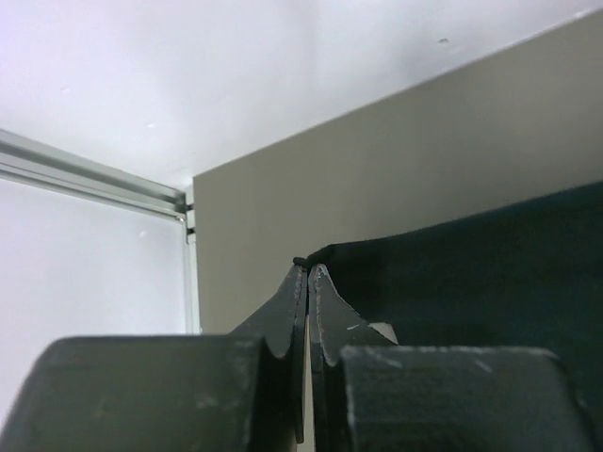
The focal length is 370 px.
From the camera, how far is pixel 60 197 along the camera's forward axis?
35.0 centimetres

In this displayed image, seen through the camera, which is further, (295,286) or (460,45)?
(460,45)

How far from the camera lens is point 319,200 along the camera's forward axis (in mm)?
337

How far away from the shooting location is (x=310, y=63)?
0.894ft

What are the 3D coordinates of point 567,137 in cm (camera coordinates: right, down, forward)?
(17.9, -6.1, 24.9)

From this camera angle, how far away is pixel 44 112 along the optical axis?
0.937ft

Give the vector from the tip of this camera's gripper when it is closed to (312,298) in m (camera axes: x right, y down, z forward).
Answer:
(0.001, 0.001, -0.043)

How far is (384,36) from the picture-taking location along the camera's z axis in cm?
25.6

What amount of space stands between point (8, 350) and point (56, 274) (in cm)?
7.0

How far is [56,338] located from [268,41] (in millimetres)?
306

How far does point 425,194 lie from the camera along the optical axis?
291 millimetres

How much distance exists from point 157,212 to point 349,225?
24.8cm

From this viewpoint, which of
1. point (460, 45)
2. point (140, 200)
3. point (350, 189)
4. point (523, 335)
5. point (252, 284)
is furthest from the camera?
point (140, 200)

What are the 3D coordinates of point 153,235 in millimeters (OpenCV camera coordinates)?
(-181, 11, 433)

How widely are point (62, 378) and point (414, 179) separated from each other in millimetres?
291

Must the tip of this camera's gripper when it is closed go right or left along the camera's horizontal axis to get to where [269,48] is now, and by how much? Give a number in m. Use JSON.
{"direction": "left", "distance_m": 0.026}

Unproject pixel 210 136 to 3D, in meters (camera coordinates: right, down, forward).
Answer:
(-0.091, -0.086, 0.348)

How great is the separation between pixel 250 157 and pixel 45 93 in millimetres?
181

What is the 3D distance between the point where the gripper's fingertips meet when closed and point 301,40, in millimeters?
178

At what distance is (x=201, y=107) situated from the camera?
12.08 inches

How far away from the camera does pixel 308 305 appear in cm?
10.1

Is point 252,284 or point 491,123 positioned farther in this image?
point 252,284

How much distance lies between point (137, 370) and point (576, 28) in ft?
1.123

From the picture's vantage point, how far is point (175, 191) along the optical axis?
450 mm

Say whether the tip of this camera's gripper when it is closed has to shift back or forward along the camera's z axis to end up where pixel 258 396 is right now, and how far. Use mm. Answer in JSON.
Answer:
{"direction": "back", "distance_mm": 111}

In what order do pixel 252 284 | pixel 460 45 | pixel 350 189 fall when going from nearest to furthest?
pixel 460 45, pixel 350 189, pixel 252 284

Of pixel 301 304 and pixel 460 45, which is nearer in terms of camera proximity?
pixel 301 304
